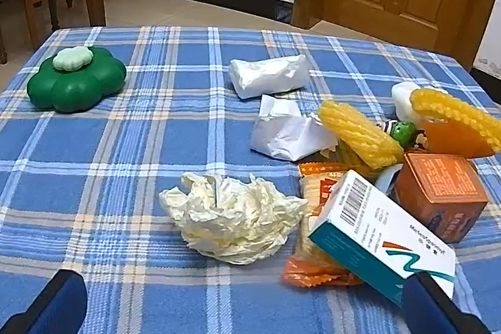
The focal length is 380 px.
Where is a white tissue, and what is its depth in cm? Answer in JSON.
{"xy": [236, 223], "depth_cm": 19.4}
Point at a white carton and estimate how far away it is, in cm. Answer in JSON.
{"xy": [361, 228], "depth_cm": 18.3}
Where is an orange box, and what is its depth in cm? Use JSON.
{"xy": [439, 189], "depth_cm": 20.6}
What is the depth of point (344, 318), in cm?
18.9
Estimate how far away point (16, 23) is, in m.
1.837
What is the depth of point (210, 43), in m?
0.424
